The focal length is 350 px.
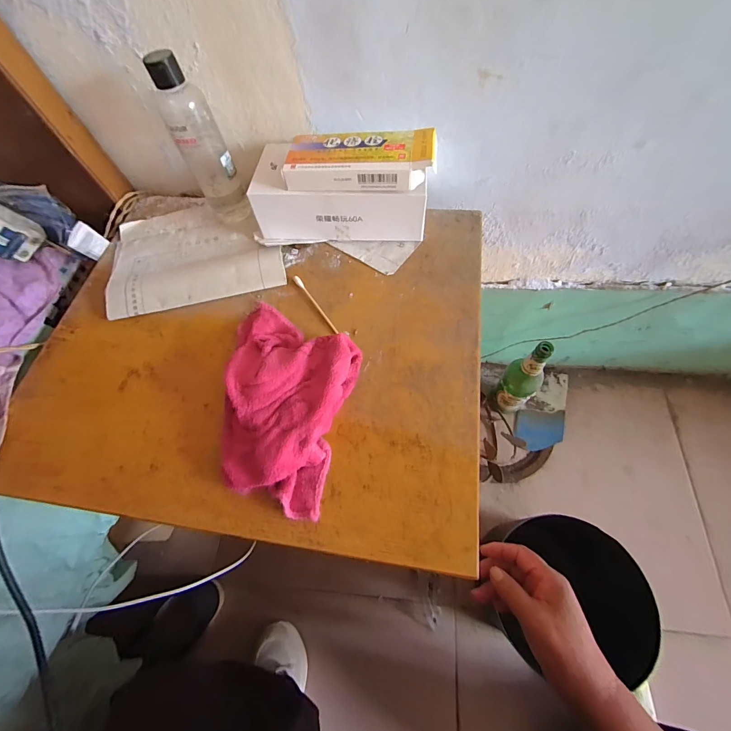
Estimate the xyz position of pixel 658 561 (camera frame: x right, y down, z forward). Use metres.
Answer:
(0.580, 0.384, 0.712)

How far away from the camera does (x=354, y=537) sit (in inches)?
10.86

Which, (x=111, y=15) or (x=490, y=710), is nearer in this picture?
(x=111, y=15)

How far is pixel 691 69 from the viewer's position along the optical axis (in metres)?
0.293

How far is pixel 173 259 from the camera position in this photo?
1.295 ft

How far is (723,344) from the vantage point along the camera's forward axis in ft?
2.281

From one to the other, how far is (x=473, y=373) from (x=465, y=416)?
40 millimetres

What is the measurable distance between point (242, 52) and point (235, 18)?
25mm

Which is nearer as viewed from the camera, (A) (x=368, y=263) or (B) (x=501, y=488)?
(A) (x=368, y=263)

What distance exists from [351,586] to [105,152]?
813mm

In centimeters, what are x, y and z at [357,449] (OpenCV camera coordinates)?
(-0.7, 6.9, 30.1)

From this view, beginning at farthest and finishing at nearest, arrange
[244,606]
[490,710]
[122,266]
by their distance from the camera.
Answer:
[244,606], [490,710], [122,266]

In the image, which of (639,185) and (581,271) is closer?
(639,185)

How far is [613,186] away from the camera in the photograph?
1.317 feet

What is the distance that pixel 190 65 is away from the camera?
1.064ft

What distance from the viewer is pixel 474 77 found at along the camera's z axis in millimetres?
312

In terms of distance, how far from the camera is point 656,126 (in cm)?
33.9

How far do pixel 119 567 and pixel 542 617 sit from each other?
550 millimetres

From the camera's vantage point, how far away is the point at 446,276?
0.366 metres

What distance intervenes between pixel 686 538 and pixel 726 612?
122 mm

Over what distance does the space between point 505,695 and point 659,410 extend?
2.137 feet

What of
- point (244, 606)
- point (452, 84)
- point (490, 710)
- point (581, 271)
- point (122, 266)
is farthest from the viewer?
point (244, 606)

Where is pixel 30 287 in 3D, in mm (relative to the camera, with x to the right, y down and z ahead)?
(-365, -87, 388)
